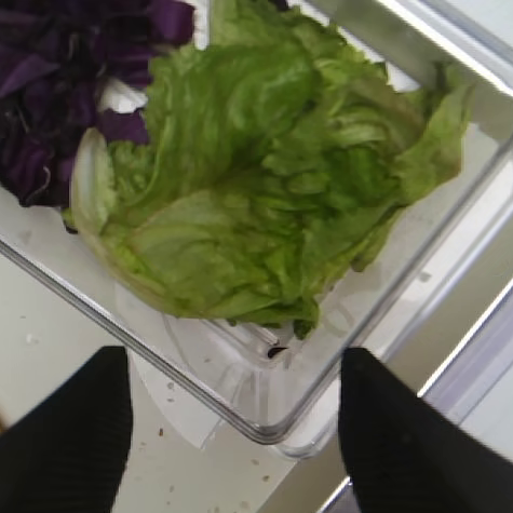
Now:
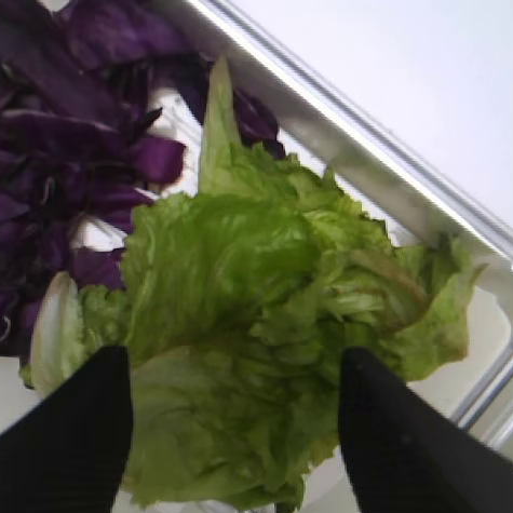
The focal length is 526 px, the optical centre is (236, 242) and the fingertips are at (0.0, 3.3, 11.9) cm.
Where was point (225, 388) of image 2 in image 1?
[243, 226]
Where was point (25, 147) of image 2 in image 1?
[49, 6]
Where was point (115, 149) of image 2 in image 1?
[130, 11]
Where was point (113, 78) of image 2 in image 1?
out of view
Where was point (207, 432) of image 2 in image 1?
[230, 262]
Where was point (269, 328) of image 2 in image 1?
[280, 158]
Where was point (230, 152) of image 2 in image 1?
[236, 6]
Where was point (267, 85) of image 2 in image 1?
out of view
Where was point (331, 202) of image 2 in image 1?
[334, 51]
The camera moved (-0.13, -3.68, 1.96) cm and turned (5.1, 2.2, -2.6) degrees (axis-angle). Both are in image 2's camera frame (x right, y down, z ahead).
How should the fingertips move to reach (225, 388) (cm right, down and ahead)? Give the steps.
Match in image 1: (243, 226)
Lens distortion: small
Without the rotation = (243, 226) rotated by (-5.1, -2.2, 2.6) degrees = (222, 273)
Parallax in y = 273 − 388 = -115 px
Pixels from centre = 273 − 242 = 31 px
Depth = (focal length × move down − pixels from centre × move ahead) ÷ parallax = (526 × (-3.68) − 31 × 1.96) ÷ (-115) = (-1935.68 − 60.76) ÷ (-115) = -1996.44 ÷ (-115) = 17.4 cm
Right of the camera = (x − centre x) × depth ÷ focal length = (225 − 236) × 17.4 ÷ 526 = -0.4 cm
Down from the camera = (y − centre y) × depth ÷ focal length = (388 − 242) × 17.4 ÷ 526 = 4.8 cm
Offset = (right, down, depth) − fingertips = (-0.4, 4.8, 17.4) − (0.0, 3.3, 11.9) = (-0.4, 1.5, 5.5) cm
Would the fingertips close on that exact spot? no
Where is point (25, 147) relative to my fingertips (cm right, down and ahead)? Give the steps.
Match in image 1: (49, 6)
Lens distortion: small
Without the rotation = (49, 6) rotated by (-5.1, -2.2, 2.6) degrees = (43, 49)
Parallax in y = 49 − 147 = -98 px
Pixels from centre = 49 − 242 = -193 px
Depth = (focal length × move down − pixels from centre × move ahead) ÷ parallax = (526 × (-3.68) − (-193) × 1.96) ÷ (-98) = (-1935.68 − (-378.28)) ÷ (-98) = -1557.4 ÷ (-98) = 15.9 cm
Right of the camera = (x − centre x) × depth ÷ focal length = (25 − 236) × 15.9 ÷ 526 = -6.4 cm
Down from the camera = (y − centre y) × depth ÷ focal length = (147 − 242) × 15.9 ÷ 526 = -2.9 cm
Offset = (right, down, depth) − fingertips = (-6.4, -2.9, 15.9) − (0.0, 3.3, 11.9) = (-6.4, -6.2, 4.0) cm
Would the fingertips close on that exact spot? no
